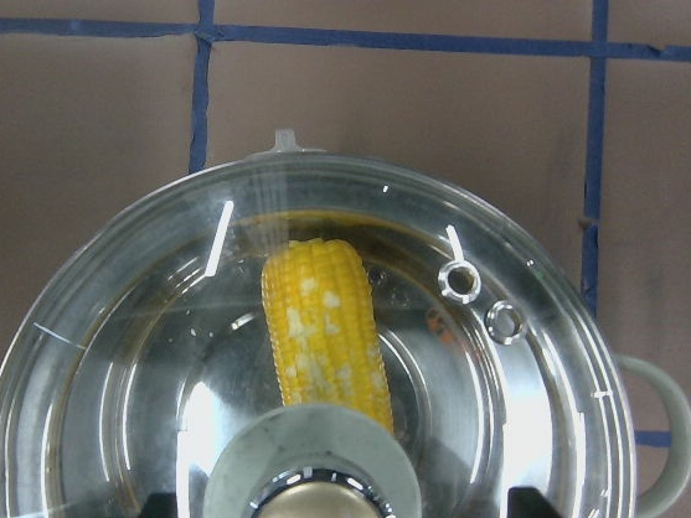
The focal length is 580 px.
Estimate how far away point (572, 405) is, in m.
0.235
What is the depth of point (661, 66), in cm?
36.4
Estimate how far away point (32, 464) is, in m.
0.231
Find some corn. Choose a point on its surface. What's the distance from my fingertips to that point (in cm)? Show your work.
Where the fingertips would meet: at (338, 504), depth ~ 16.0 cm
Corn: at (314, 281), depth ~ 25.7 cm
Ahead = object depth - fingertip depth = 25.7 - 16.0 = 9.7 cm
Right of the fingertips ~ -0.4 cm
Down from the fingertips ~ -6.5 cm
Distance = sqrt(ahead**2 + right**2 + down**2) = sqrt(9.7**2 + (-0.4)**2 + (-6.5)**2) = 11.7 cm
